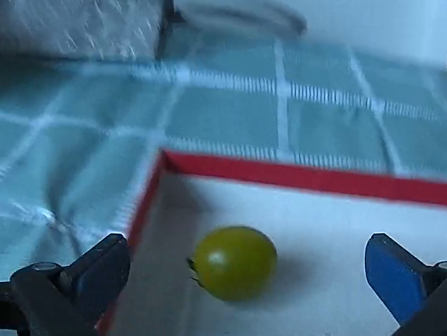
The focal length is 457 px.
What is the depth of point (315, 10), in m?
0.685
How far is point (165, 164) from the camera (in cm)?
24.4
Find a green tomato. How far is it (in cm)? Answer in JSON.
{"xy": [235, 263], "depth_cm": 18.5}
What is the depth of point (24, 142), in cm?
28.4
